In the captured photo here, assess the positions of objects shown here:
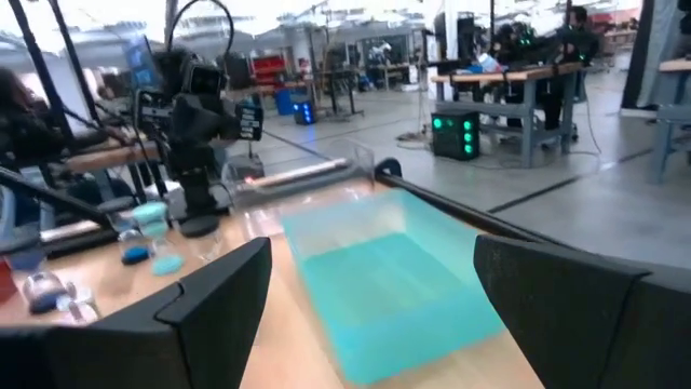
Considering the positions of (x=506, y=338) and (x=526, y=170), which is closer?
(x=506, y=338)

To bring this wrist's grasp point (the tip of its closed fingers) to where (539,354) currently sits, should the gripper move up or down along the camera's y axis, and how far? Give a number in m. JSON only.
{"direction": "down", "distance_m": 0.018}

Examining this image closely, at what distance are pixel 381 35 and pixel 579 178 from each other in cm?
367.6

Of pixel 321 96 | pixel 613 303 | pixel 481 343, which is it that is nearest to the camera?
pixel 613 303

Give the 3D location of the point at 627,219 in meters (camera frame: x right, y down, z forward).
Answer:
(1.758, 0.160, 2.158)

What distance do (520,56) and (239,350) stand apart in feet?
12.224

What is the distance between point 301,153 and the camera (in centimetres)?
436.7

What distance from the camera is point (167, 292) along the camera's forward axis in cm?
7.0

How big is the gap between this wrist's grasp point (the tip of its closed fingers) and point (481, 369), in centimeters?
24.6

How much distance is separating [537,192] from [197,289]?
9.944 feet

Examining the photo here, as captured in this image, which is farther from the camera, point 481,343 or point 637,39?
point 637,39

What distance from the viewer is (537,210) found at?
7.992 feet

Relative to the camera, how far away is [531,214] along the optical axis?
237.6 cm

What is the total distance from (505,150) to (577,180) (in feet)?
3.451

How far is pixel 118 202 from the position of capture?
1.800ft

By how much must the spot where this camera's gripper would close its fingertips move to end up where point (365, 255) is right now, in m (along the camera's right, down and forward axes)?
(0.018, 0.067, 0.380)

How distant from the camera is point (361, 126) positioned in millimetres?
5233

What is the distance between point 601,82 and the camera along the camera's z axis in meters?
5.328

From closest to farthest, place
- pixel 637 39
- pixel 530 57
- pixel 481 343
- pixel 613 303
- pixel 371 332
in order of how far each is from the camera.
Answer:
pixel 613 303, pixel 371 332, pixel 481 343, pixel 530 57, pixel 637 39

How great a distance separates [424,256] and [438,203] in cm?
15.9

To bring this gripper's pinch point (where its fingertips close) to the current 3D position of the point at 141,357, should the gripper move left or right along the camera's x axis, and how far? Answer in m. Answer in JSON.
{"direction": "left", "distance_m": 0.040}

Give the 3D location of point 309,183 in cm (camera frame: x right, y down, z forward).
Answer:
(-8.0, -2.5, 78.1)

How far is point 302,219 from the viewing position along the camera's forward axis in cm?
49.1

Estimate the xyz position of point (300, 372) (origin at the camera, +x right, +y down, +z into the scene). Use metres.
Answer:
(-0.040, 0.160, 0.314)

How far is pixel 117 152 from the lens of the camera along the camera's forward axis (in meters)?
1.766

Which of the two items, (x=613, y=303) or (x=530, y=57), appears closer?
(x=613, y=303)

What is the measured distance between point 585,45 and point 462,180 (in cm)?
166.6
